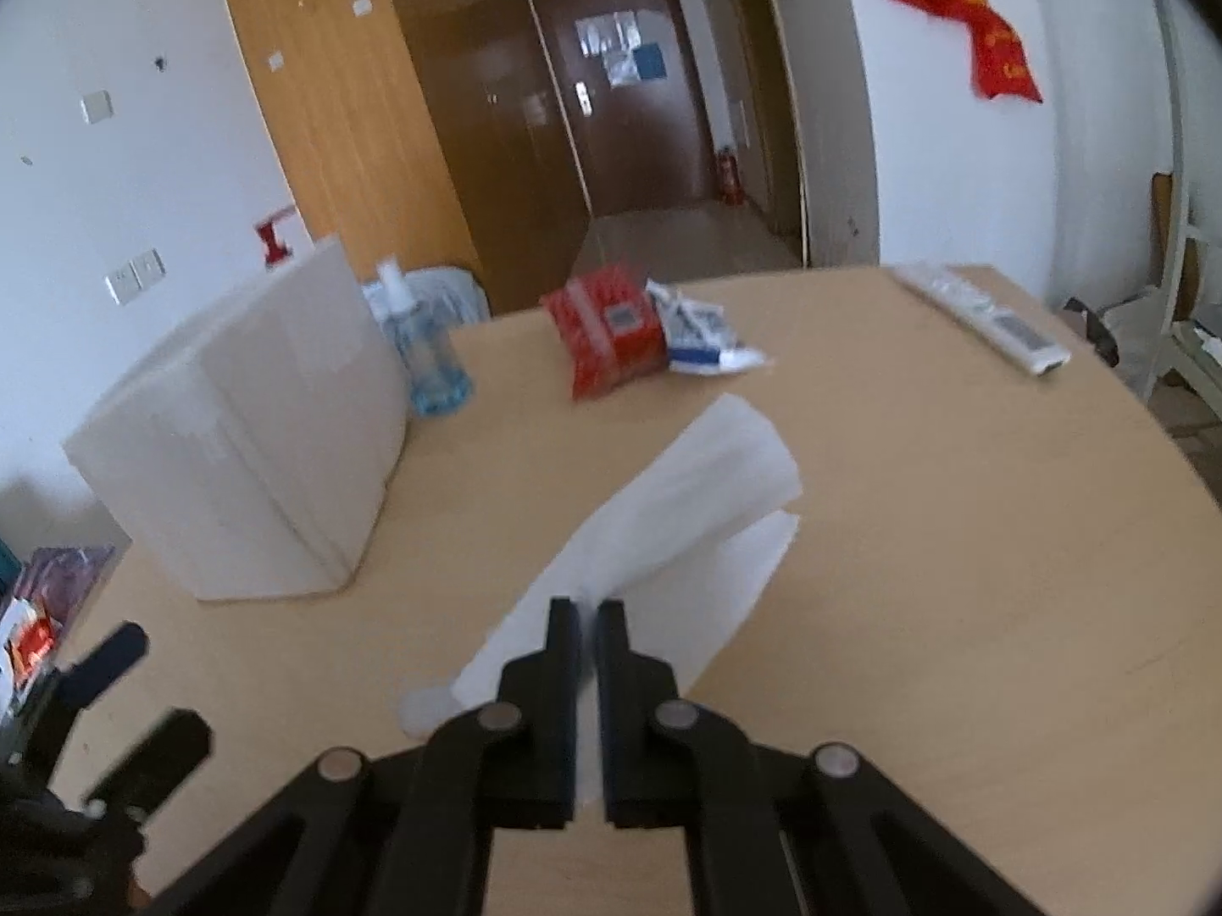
Of the red snack pack at (608,325) and the white paper towel at (689,544), the one nearer the lens is the white paper towel.
To fit around the red snack pack at (608,325), the fingers should spread 7 centimeters.
